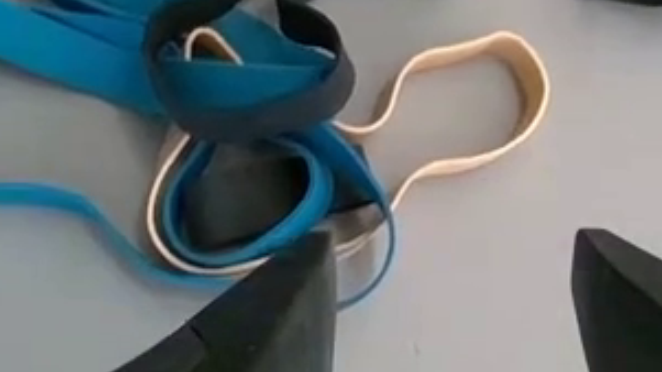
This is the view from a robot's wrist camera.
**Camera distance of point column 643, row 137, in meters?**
About 0.254m

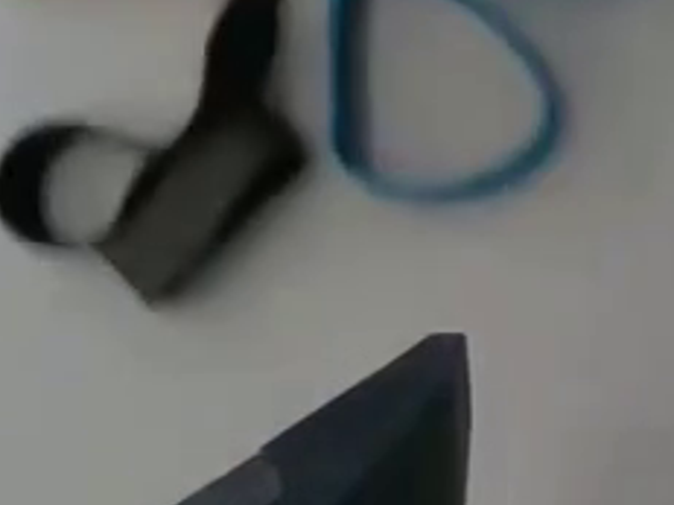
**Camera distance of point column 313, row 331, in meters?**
About 0.243m

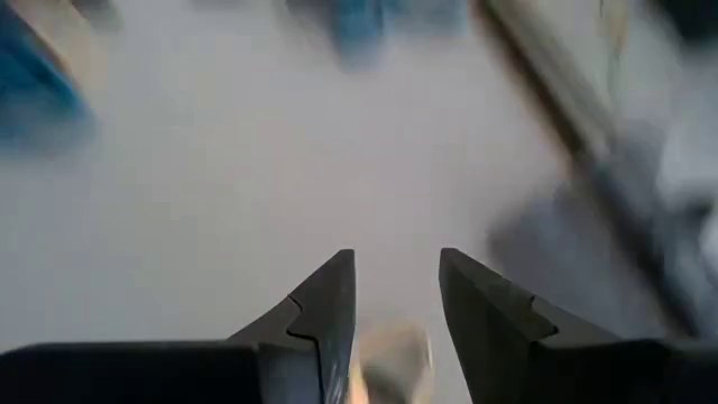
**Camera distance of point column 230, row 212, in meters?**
About 0.240m

